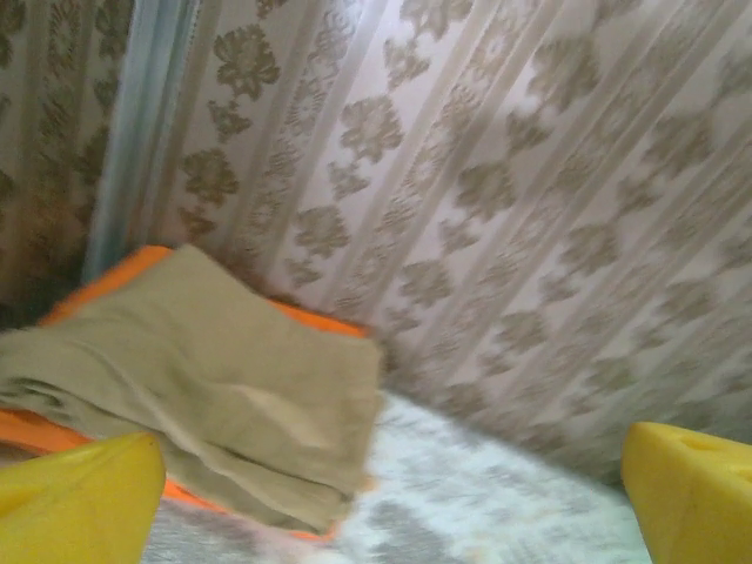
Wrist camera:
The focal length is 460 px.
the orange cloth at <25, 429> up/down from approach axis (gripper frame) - down: 174 mm
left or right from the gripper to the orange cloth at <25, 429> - left
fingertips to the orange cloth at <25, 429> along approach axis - 186 mm
